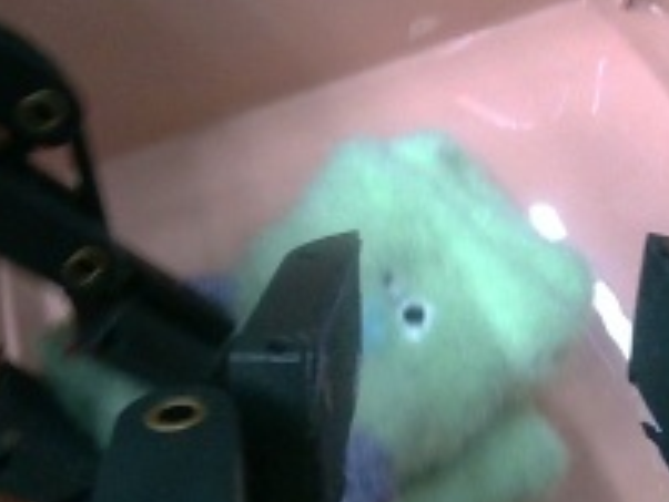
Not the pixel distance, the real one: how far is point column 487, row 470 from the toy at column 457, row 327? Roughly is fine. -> 3 centimetres.
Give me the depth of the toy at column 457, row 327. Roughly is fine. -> 15 centimetres.
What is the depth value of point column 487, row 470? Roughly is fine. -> 14 centimetres.
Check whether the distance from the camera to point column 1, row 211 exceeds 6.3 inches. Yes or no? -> No.
